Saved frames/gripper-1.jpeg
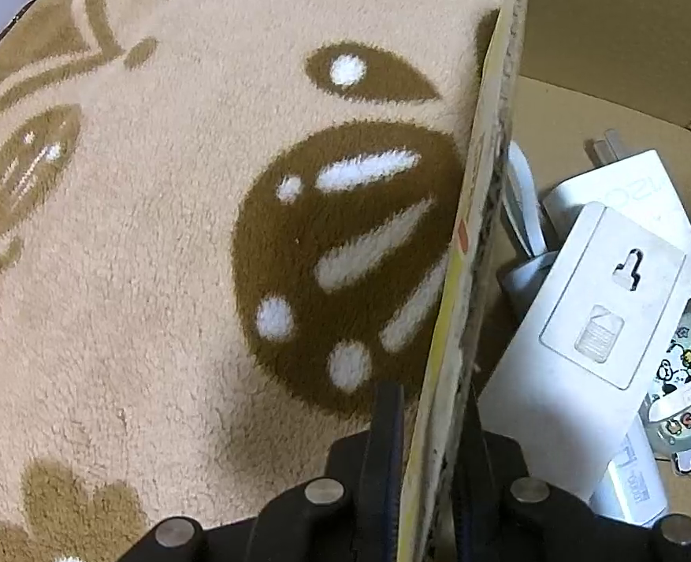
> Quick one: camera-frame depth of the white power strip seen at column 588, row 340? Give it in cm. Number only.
13.9
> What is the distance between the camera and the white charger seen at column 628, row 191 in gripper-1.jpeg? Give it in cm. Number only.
16.3
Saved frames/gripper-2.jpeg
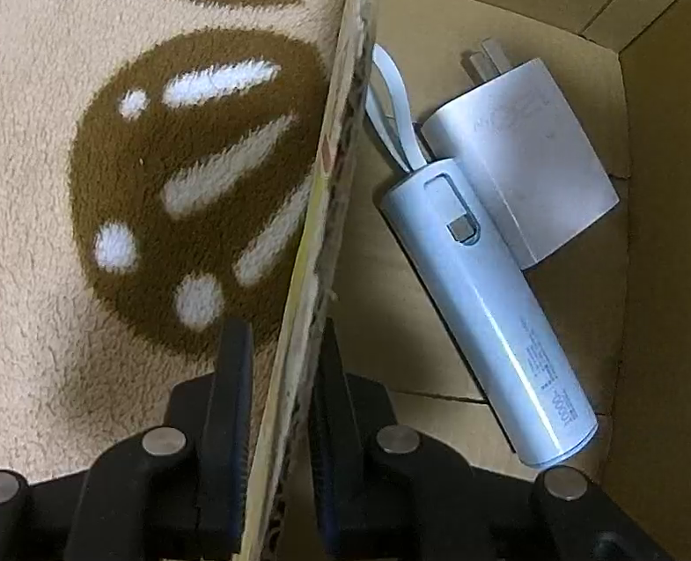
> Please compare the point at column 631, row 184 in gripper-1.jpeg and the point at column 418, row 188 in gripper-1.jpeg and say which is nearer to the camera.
point at column 631, row 184 in gripper-1.jpeg
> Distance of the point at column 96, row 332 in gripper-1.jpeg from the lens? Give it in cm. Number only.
19.6
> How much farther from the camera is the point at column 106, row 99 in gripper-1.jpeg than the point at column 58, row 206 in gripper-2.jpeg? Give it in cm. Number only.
6.2
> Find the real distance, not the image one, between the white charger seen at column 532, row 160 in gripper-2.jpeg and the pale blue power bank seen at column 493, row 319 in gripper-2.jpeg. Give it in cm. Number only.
5.6
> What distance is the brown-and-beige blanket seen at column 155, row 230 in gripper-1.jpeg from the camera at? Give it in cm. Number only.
20.6
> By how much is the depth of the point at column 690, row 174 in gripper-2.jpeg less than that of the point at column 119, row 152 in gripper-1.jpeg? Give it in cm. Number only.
4.3
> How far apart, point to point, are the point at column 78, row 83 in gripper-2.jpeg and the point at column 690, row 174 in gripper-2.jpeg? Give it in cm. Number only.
24.2
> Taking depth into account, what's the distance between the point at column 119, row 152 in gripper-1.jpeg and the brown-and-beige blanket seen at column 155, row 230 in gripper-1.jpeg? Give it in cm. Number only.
5.4
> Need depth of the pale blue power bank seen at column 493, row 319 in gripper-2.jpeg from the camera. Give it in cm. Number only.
17.0
